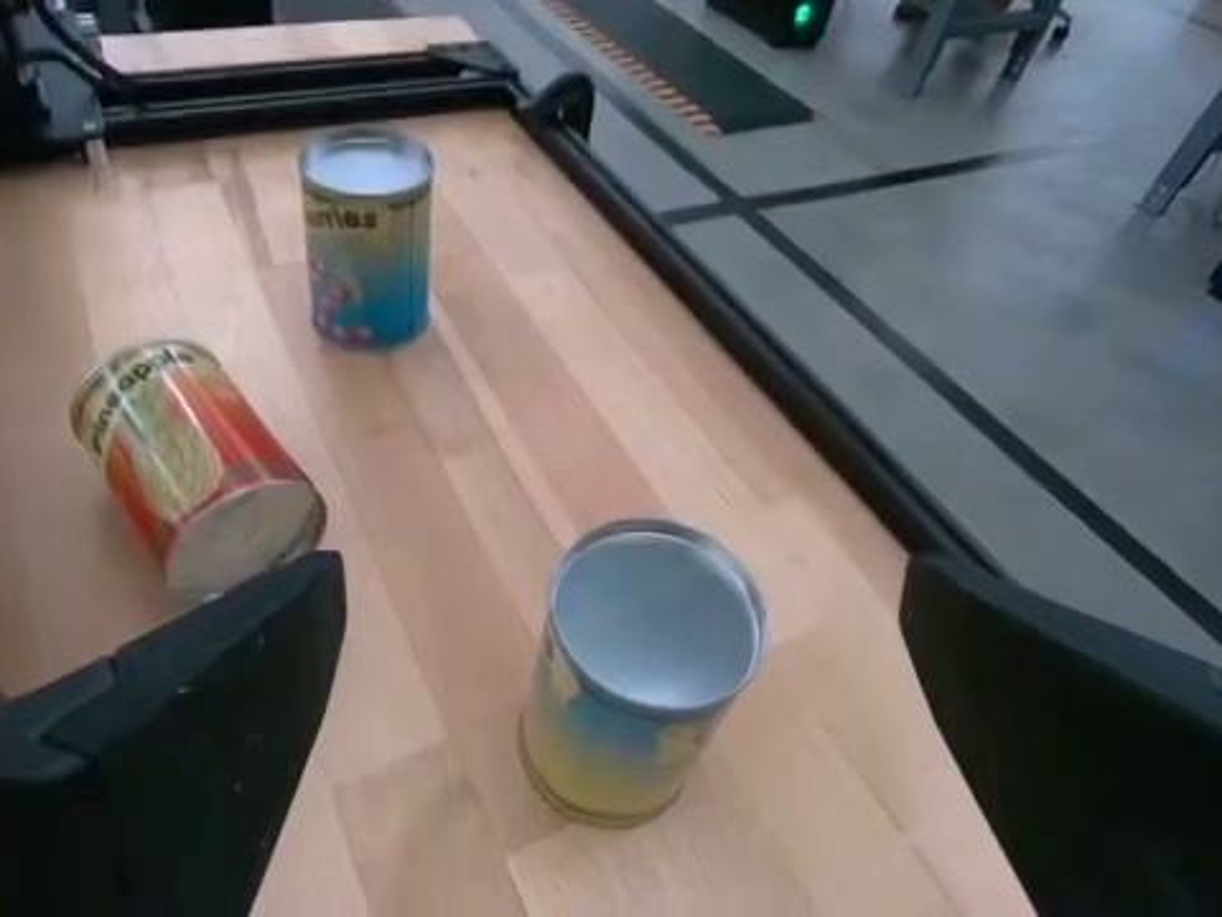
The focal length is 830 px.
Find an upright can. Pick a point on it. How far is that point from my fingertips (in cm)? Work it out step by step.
Where the fingertips would meet: at (631, 594), depth ≈ 10.9 cm
Upright can: at (645, 668), depth ≈ 24.3 cm
Forward = object depth - fingertip depth = 24.3 - 10.9 = 13.4 cm
Right of the fingertips ≈ 1.7 cm
Down from the fingertips ≈ 4.5 cm
Straight-line distance = √(forward² + right² + down²) = √(13.4² + 1.7² + 4.5²) = 14.2 cm
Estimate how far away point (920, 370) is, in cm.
193.1
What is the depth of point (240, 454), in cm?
31.4
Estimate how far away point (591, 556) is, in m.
0.27
